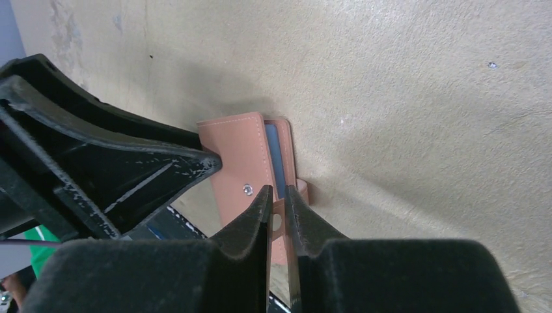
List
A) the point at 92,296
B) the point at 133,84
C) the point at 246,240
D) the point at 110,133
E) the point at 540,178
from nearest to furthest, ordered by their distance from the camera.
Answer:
the point at 92,296
the point at 246,240
the point at 540,178
the point at 110,133
the point at 133,84

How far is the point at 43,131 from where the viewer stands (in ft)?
0.45

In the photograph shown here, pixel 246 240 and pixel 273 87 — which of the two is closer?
pixel 246 240

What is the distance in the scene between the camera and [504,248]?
12.7 cm

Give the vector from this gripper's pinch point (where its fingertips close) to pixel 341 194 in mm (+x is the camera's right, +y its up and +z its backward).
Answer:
(38, -5, -22)

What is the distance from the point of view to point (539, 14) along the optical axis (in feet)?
0.32

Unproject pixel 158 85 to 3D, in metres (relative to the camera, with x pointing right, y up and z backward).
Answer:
(-0.112, 0.069, -0.256)

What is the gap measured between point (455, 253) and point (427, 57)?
0.368ft

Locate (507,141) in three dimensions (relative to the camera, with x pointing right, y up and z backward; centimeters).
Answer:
(9.2, 0.8, -11.3)

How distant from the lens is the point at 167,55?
233mm

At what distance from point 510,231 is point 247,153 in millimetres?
142

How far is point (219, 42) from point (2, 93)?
0.12 meters

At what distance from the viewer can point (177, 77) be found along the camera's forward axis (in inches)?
9.24

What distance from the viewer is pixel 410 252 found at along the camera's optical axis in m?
0.03

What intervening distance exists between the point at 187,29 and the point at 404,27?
15.4 centimetres

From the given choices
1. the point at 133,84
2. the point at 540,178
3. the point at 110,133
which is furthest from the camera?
the point at 133,84

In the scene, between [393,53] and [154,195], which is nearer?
[393,53]

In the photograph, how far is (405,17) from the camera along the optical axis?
121 mm

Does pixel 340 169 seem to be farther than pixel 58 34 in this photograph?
No

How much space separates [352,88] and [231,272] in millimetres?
123

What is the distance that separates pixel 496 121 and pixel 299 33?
0.336ft

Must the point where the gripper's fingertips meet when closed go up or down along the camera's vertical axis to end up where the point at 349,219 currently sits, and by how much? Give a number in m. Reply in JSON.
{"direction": "down", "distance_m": 0.021}

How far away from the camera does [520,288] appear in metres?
0.13

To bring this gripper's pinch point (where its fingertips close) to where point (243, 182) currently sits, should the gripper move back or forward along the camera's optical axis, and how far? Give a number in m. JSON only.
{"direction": "forward", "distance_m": 0.047}

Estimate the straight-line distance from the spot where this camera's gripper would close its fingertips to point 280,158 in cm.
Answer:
3.4

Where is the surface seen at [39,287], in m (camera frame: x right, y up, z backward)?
(-0.027, -0.014, -0.031)

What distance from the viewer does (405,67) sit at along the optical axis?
0.13 m
